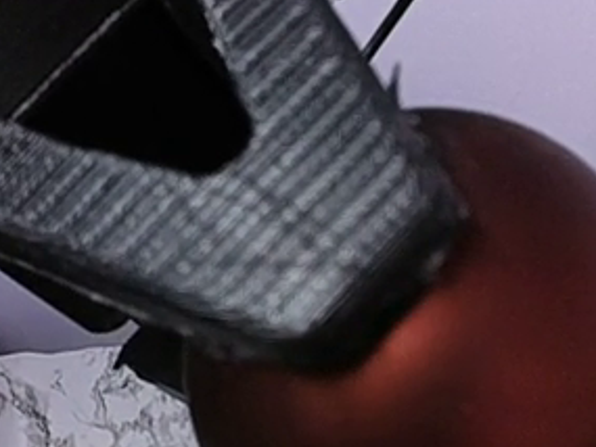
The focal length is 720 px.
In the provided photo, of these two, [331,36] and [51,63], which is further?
[51,63]

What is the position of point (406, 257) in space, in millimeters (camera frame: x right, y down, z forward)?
(7, 2, 45)

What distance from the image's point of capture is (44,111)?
8.7cm

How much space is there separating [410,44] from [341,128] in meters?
0.636

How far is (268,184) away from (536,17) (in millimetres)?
717

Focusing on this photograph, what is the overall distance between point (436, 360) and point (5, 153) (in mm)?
43

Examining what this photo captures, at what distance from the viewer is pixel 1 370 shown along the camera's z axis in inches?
23.60

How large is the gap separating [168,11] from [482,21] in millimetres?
637

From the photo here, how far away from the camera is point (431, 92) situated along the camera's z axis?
0.688 metres

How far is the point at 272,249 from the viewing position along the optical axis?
0.158ft

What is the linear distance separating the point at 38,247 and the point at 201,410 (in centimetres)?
2.0

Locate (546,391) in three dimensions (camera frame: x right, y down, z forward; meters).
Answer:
(0.018, 0.012, 0.048)

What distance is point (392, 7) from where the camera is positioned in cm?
61.4

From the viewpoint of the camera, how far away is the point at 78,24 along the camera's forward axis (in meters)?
0.084

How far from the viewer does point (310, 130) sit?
0.051m

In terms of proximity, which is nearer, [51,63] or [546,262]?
[546,262]

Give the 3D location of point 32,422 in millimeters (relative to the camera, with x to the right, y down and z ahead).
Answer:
(-217, 162, 547)

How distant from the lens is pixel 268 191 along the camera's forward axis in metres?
0.050

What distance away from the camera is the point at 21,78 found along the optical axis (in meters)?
0.083

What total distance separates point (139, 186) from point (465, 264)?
0.026m
